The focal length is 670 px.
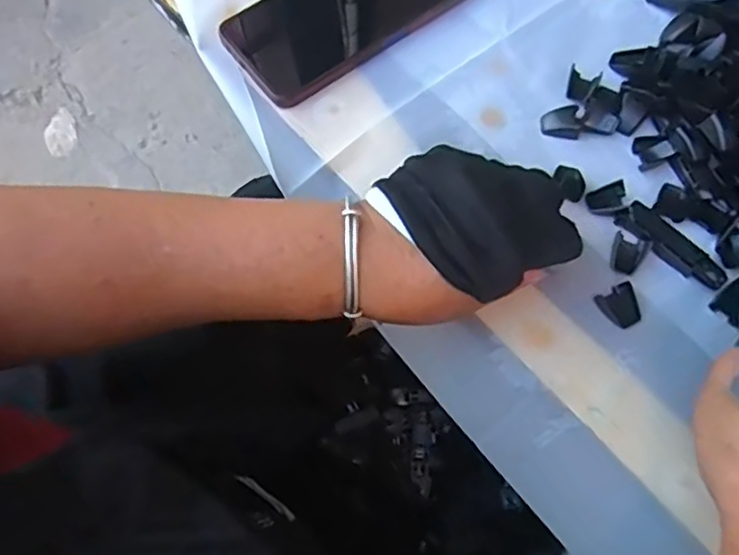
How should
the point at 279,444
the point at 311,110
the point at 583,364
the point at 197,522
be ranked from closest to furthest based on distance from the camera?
the point at 197,522 → the point at 583,364 → the point at 311,110 → the point at 279,444

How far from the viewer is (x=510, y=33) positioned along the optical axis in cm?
43.4

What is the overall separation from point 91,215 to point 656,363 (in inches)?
11.45

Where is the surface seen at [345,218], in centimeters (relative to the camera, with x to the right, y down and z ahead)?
(-1.1, -2.8, 31.5)

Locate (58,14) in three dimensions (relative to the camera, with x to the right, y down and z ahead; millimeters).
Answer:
(-479, -405, 1032)

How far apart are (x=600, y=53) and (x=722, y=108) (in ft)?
0.270

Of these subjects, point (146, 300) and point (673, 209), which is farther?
point (673, 209)

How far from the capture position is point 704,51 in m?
0.412

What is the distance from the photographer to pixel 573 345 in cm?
36.0

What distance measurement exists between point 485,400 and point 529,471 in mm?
43

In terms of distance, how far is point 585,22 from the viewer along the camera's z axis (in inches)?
17.29

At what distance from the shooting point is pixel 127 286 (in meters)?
0.302

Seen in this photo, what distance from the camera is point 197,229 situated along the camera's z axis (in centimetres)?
31.0

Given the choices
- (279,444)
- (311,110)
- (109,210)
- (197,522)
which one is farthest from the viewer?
(279,444)

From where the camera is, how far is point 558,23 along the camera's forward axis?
1.442 feet

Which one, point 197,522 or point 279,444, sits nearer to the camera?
point 197,522

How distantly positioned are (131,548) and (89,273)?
0.400ft

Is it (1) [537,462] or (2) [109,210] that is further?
(1) [537,462]

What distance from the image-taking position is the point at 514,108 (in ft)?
1.362

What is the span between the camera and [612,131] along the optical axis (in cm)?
41.1

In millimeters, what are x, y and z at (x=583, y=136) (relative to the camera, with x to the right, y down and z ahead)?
(131, -86, 409)

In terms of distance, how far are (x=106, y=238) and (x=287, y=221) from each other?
3.17 inches

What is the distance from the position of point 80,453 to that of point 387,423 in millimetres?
332
